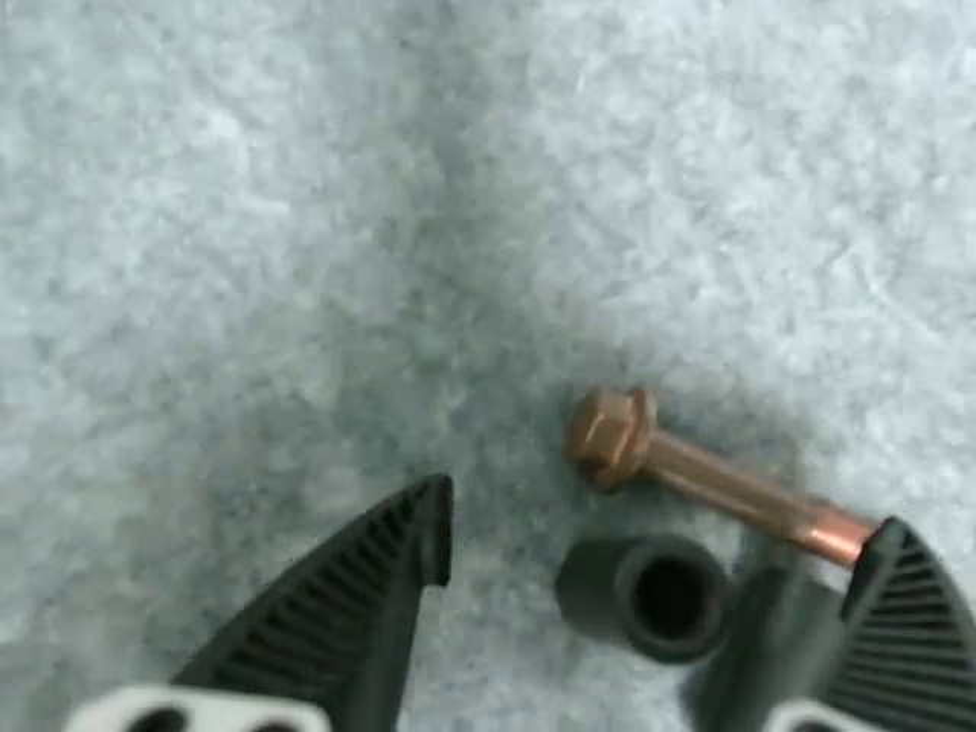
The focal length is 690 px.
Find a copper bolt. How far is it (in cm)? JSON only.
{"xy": [618, 443], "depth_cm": 12.2}
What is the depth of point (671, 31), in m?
0.16
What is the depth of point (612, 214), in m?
0.15
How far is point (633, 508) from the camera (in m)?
0.13
